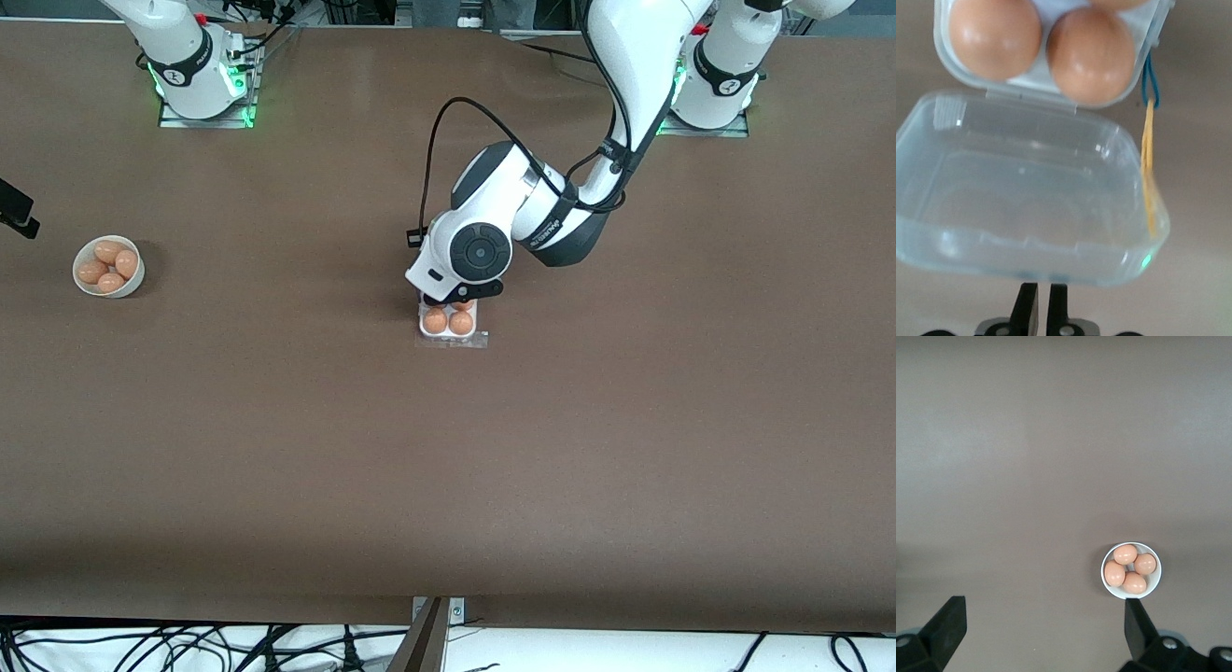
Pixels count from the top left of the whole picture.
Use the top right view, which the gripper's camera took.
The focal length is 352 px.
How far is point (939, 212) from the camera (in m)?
0.21
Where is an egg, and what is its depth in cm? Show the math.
Position in the image: (997, 30)
Edge pixels: (949, 13), (1038, 49)
Span in the image = sqrt((1038 - 949)**2 + (49 - 13)**2) = 96 px
Real span ~ 4.1 cm
Distance from the camera = focal length * real span / span in the image = 352 * 4.1 / 96 = 15.0 cm
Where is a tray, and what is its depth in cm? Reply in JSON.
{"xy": [1055, 15], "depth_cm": 16.0}
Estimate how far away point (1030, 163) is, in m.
0.24
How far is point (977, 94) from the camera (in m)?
0.21
